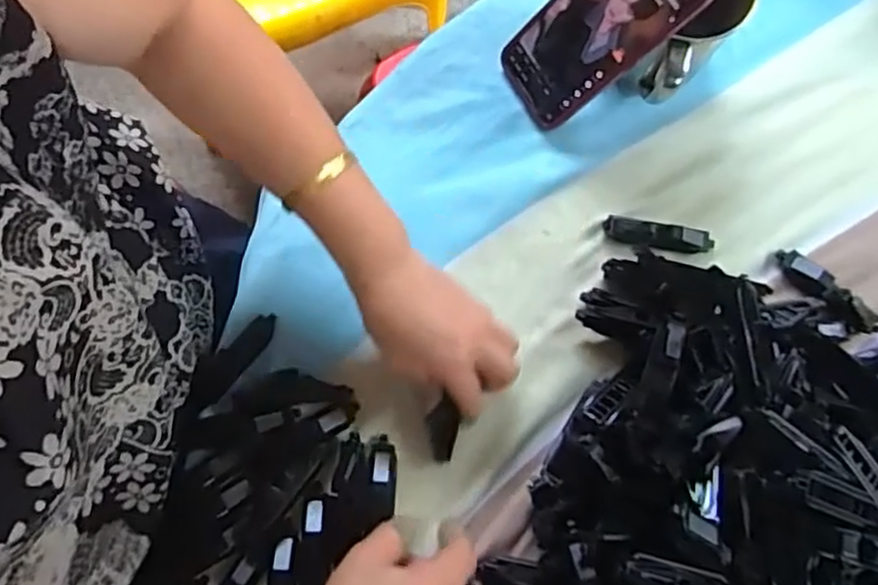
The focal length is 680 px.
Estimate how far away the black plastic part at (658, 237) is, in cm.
50.4
